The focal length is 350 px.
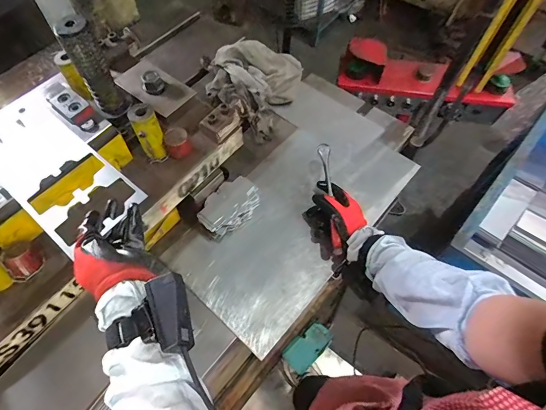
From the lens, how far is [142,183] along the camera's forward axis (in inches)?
21.36

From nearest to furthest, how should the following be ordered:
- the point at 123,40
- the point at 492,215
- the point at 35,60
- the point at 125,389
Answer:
1. the point at 125,389
2. the point at 123,40
3. the point at 35,60
4. the point at 492,215

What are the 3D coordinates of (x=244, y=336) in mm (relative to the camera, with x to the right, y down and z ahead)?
(-48, 219, 584)

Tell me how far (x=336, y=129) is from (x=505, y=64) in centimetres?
73.0

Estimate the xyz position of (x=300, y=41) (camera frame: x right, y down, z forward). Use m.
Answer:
(0.194, -1.199, 2.586)

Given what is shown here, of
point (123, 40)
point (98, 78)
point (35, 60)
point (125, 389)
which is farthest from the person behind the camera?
point (35, 60)

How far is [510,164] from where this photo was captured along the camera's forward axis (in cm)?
139.4

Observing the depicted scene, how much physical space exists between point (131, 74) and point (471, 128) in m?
1.399

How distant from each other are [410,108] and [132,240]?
1.168 meters

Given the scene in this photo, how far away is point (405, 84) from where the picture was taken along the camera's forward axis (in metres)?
1.227

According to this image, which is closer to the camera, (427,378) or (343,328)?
(427,378)

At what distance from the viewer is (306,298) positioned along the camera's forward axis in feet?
2.050

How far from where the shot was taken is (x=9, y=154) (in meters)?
0.491

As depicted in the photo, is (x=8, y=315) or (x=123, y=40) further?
(x=123, y=40)

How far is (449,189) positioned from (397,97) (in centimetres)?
93.1

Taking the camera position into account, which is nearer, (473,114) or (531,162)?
(473,114)

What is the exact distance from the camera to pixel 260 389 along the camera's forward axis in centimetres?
126.4

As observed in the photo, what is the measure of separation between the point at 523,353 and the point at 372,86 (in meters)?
1.078

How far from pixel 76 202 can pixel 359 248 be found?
42.8 centimetres

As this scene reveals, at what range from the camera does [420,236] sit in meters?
1.950

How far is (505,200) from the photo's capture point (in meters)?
1.428

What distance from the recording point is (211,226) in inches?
24.91

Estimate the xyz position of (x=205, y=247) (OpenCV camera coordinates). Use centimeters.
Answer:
(-13.0, 8.1, 66.0)
